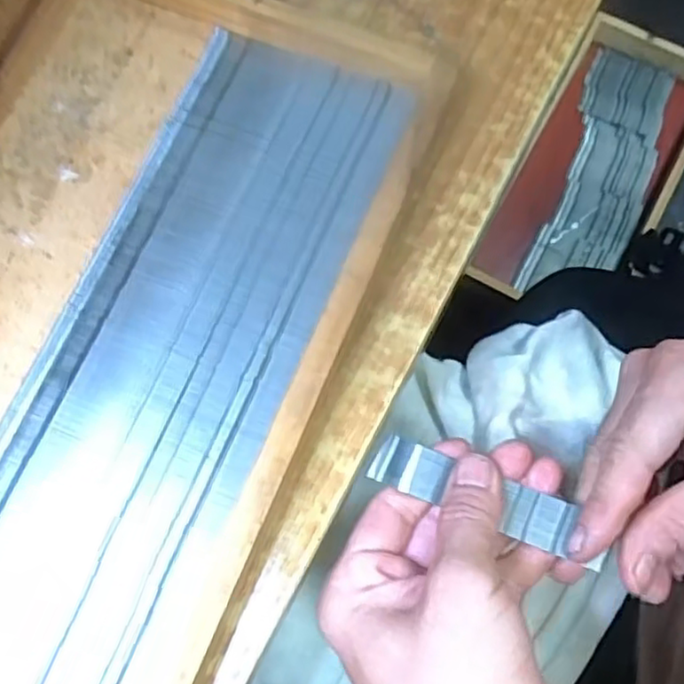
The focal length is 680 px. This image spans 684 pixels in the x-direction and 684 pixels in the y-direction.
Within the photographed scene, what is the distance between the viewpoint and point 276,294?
0.947 ft

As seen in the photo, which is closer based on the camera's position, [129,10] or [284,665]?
[129,10]

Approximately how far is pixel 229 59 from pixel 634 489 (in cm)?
26.2

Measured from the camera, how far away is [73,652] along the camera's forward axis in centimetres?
25.3

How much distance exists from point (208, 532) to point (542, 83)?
0.252m

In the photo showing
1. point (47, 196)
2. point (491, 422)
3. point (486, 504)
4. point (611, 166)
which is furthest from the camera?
point (611, 166)

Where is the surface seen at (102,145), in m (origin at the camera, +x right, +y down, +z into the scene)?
(-0.109, -0.089, 0.315)

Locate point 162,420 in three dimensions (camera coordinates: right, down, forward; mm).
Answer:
(-72, 32, 275)

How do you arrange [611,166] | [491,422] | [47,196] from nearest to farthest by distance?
1. [47,196]
2. [491,422]
3. [611,166]

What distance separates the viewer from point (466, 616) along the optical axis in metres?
0.224

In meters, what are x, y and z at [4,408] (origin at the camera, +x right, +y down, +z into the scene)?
(-0.138, 0.027, 0.280)

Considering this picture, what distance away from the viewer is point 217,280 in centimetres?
29.2

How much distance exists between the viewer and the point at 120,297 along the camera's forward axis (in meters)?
0.293

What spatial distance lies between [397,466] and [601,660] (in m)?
0.174

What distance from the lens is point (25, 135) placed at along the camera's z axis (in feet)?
1.039

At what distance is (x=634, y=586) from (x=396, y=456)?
10.7 centimetres

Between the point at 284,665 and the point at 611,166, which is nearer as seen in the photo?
the point at 284,665

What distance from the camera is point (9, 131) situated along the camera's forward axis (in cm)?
31.7

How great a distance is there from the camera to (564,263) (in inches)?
35.06

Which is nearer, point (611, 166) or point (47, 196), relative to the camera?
point (47, 196)

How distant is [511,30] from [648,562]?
252 mm

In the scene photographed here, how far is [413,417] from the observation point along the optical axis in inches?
13.67

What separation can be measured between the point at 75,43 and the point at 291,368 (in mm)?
192
